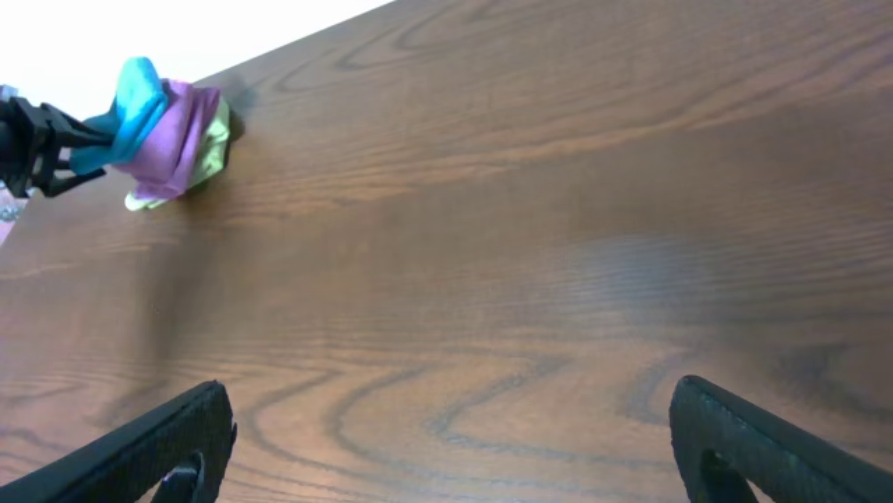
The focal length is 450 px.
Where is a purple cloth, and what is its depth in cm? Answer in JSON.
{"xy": [162, 162], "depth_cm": 56.9}
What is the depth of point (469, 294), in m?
0.375
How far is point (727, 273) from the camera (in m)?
0.302
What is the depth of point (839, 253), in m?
0.281
